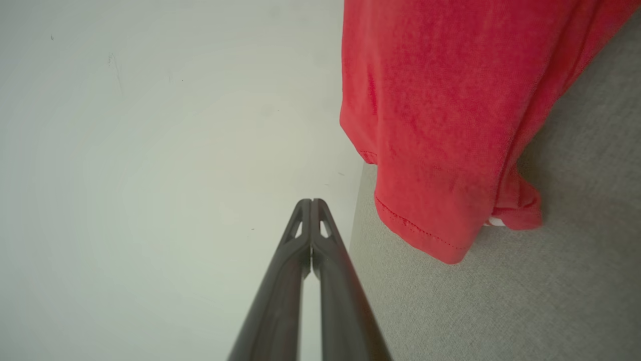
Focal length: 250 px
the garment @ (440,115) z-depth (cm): 12
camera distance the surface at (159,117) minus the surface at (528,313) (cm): 41
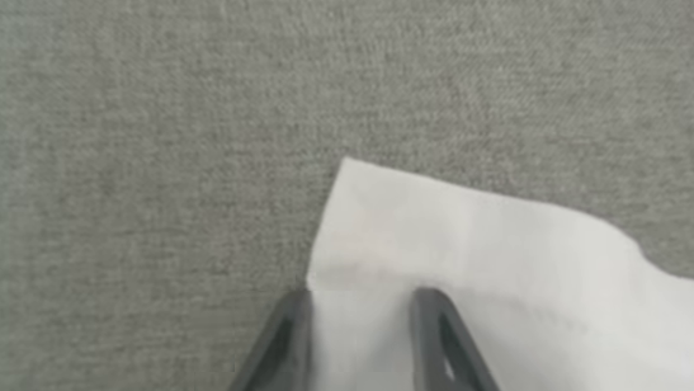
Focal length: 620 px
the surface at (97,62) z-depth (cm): 12
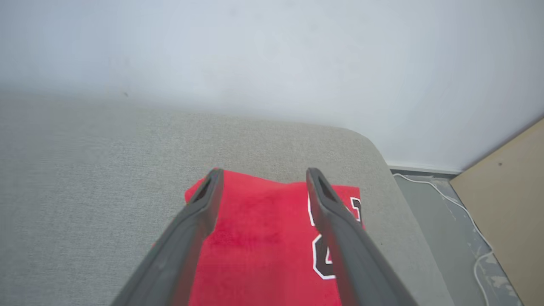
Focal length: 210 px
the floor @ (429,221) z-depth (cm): 76
